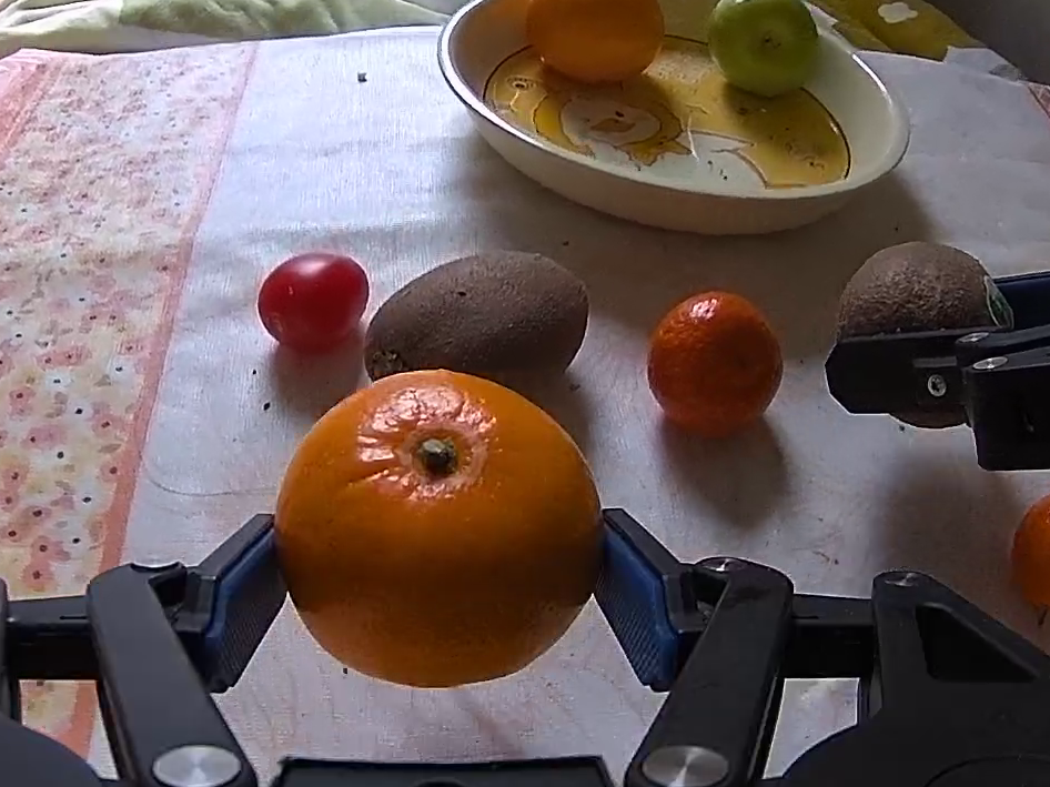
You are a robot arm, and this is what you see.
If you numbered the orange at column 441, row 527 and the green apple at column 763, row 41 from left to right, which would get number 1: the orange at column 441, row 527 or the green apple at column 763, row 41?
the orange
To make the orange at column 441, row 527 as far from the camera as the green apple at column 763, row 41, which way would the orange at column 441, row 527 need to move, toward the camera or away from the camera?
away from the camera
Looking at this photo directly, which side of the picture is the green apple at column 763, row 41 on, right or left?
right
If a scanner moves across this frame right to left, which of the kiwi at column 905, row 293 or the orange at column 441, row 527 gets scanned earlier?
the kiwi
